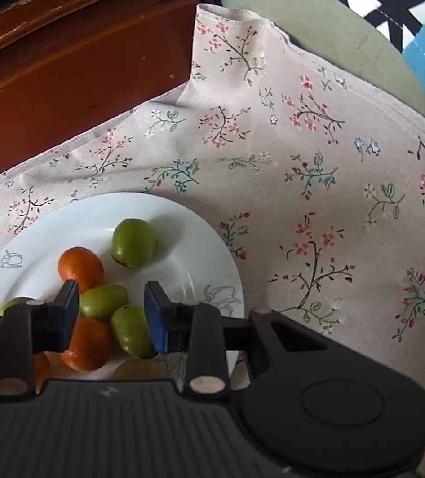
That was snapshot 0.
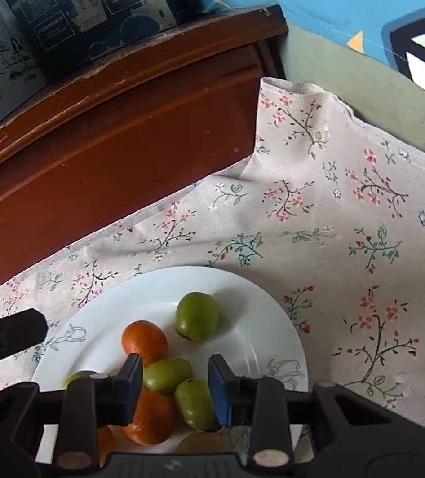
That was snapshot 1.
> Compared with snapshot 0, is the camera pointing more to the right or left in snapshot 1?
Left.
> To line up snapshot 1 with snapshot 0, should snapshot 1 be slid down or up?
Up.
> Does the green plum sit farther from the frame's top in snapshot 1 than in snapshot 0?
Yes.
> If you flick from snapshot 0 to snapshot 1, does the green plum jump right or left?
Right.
